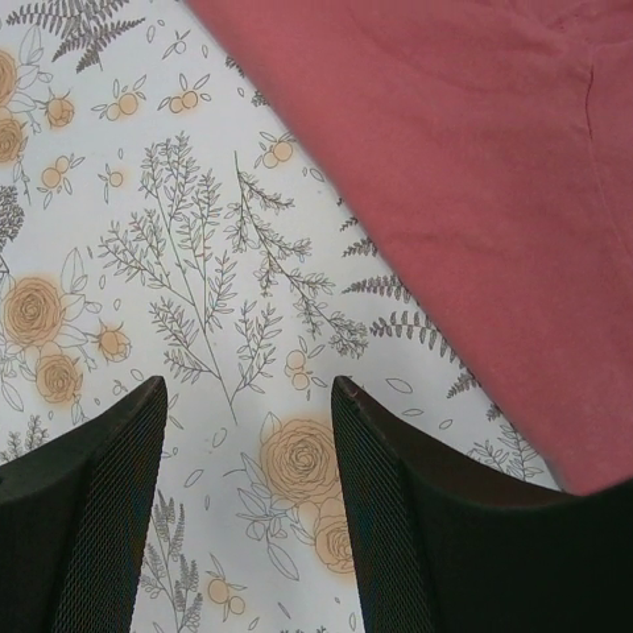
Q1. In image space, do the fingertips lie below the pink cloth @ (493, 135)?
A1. yes

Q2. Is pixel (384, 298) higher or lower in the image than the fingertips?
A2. higher

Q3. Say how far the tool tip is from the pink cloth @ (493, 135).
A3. 17.1 centimetres

